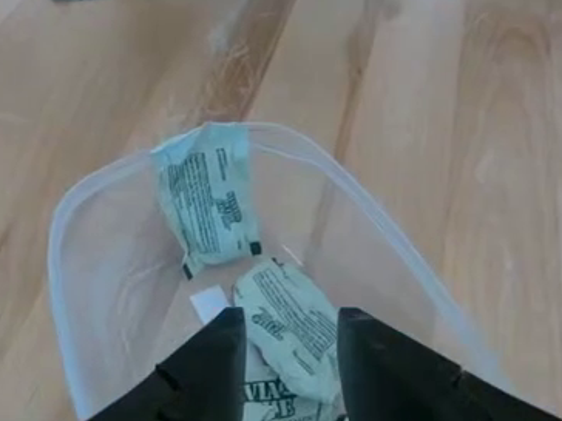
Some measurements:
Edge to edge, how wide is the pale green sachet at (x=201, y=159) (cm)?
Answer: 3.1 cm
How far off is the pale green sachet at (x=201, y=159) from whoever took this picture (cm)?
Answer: 16.0 cm
